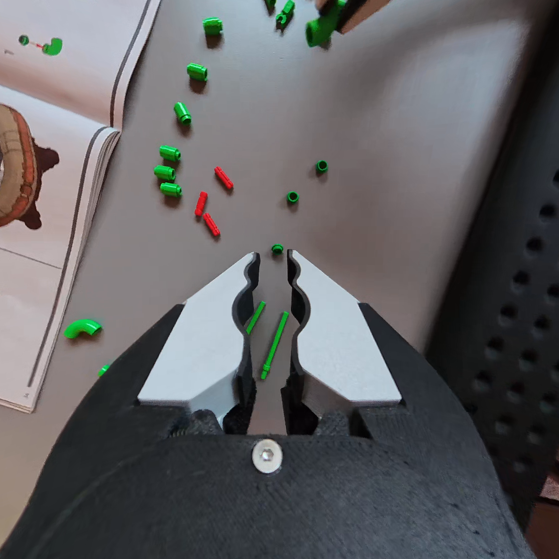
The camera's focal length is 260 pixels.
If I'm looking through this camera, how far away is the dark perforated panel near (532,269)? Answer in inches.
6.3 inches.
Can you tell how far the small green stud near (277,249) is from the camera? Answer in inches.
6.6 inches.
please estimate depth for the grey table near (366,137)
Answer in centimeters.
17.0 centimeters.
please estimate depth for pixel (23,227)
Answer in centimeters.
15.9 centimeters.
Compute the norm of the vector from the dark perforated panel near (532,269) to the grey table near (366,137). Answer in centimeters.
13.1 centimeters.
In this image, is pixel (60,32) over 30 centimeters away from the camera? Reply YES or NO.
NO.
